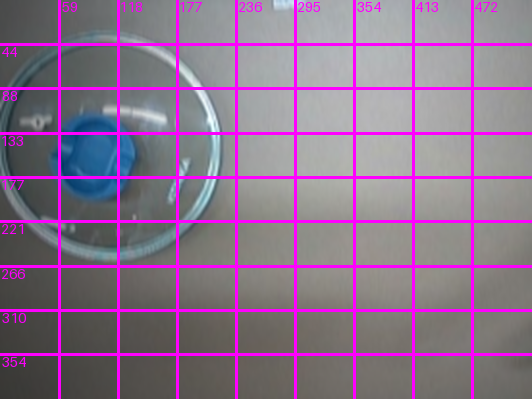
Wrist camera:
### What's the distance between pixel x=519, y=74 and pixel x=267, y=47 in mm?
Around 189 millimetres.

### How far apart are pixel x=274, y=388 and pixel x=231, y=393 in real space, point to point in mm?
34 millimetres

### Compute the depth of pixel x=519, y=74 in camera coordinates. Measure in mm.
About 558 millimetres from the camera.

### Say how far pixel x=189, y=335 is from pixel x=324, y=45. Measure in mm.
Around 248 millimetres, point to point.

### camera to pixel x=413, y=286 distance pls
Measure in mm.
The camera is 586 millimetres from pixel x=413, y=286.

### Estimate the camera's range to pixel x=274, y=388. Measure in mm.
It's 600 millimetres away.

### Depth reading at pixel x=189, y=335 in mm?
Approximately 592 millimetres.

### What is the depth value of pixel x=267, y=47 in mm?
That's 552 millimetres.

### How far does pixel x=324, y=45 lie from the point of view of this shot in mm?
Pixel x=324, y=45 sits about 553 millimetres away.

